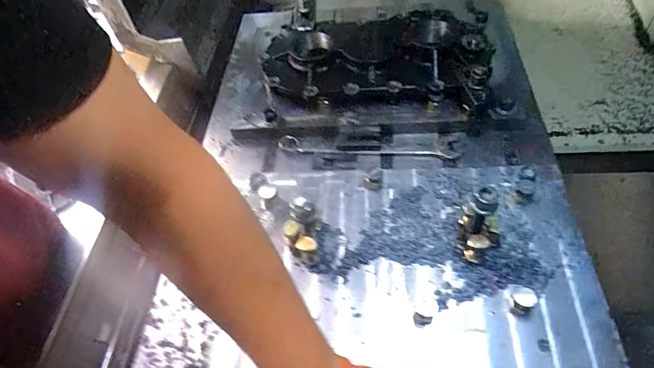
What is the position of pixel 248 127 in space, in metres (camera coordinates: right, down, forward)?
(-0.138, -0.101, 0.725)

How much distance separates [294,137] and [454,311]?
0.388m

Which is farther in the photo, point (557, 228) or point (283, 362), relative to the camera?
point (557, 228)

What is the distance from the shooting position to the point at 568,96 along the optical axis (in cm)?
129.2

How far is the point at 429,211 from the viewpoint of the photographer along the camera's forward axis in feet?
1.851

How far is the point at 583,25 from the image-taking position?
1.478 metres

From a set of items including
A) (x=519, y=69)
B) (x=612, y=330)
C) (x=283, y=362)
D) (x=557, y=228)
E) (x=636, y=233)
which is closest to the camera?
(x=283, y=362)

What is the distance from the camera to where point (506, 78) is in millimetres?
659

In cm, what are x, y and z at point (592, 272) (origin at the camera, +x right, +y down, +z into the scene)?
(33.2, 11.1, 48.7)

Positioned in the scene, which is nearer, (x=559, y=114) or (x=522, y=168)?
(x=522, y=168)

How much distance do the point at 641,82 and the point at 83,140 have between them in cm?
158.2

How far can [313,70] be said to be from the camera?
0.736 m

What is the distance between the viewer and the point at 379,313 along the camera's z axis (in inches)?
19.33

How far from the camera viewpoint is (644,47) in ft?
4.326

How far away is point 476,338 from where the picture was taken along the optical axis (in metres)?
0.460

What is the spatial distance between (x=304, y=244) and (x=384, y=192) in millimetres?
153

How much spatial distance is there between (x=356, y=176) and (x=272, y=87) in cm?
24.6

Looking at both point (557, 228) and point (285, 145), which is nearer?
point (557, 228)

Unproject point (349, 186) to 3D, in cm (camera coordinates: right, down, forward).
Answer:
(3.5, 0.4, 61.3)

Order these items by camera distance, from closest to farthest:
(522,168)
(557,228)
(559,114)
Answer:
(557,228) → (522,168) → (559,114)

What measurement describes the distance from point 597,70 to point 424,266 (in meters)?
1.194

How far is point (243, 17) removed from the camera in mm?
971

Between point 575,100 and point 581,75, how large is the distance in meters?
0.092
